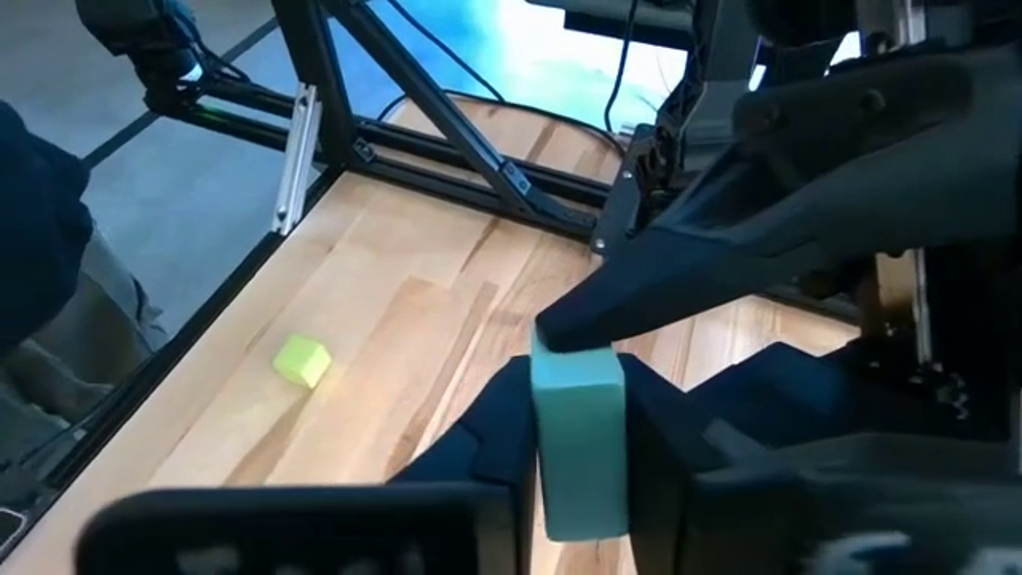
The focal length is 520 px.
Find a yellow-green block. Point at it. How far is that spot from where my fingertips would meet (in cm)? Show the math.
Where the fingertips would meet: at (571, 375), depth ~ 10.9 cm
Yellow-green block: at (304, 356), depth ~ 43.0 cm
Forward = object depth - fingertip depth = 43.0 - 10.9 = 32.1 cm
Right of the fingertips ~ -19.1 cm
Down from the fingertips ~ 3.9 cm
Total distance = sqrt(forward**2 + right**2 + down**2) = sqrt(32.1**2 + (-19.1)**2 + 3.9**2) = 37.6 cm
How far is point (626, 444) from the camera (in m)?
0.078
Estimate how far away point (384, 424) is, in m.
0.421
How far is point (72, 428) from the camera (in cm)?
39.9
